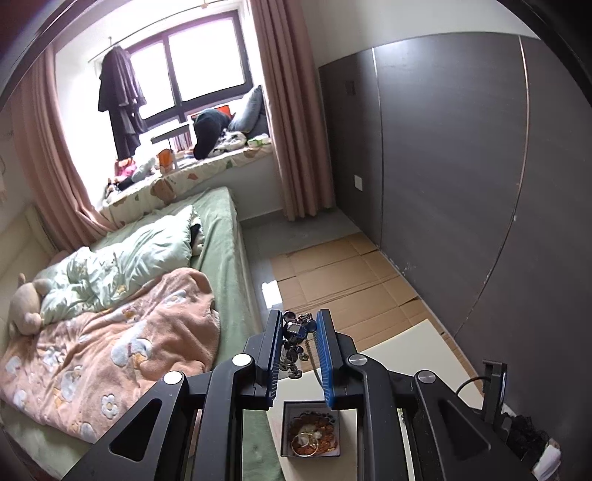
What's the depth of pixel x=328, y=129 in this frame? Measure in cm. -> 147.7 centimeters
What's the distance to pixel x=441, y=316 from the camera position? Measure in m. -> 0.891 meters
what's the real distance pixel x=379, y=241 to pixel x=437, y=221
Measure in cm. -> 55.8 centimeters
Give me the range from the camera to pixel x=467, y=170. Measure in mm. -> 550 millimeters
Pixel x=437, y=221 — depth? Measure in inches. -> 31.0 inches
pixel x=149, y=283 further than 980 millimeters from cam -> No
